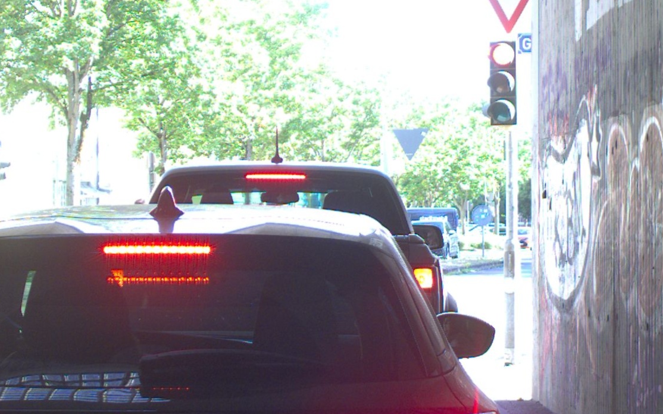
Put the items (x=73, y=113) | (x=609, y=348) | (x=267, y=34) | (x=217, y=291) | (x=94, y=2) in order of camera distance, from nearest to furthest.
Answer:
(x=217, y=291) → (x=609, y=348) → (x=94, y=2) → (x=73, y=113) → (x=267, y=34)

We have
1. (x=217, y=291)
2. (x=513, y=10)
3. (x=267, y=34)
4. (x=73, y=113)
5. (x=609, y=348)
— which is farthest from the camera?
(x=267, y=34)

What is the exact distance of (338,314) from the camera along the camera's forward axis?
4752 millimetres

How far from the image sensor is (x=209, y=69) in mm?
60433

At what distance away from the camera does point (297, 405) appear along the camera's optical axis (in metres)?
4.47

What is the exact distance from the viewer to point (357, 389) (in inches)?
178

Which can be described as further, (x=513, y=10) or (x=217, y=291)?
(x=513, y=10)

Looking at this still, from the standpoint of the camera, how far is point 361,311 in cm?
466

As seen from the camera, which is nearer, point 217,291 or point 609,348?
point 217,291

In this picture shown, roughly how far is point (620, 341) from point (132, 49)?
45.4 meters

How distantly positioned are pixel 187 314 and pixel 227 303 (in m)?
0.20

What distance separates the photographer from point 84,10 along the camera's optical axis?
61.3 m

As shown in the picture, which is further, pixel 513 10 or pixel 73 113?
pixel 73 113

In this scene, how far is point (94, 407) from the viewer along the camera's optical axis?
442cm

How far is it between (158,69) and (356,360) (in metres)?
56.2

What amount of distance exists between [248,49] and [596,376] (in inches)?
2114

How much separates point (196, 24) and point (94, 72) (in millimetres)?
4069

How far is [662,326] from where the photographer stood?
10902 millimetres

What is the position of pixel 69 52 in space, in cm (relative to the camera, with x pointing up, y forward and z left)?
(403, 5380, 690)

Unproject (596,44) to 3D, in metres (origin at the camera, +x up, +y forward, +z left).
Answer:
(1.06, 13.45, -1.74)

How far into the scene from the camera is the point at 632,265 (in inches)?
465

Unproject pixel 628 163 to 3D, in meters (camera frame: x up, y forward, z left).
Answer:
(0.25, 11.98, -1.75)

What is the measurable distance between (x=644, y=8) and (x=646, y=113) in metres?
0.58
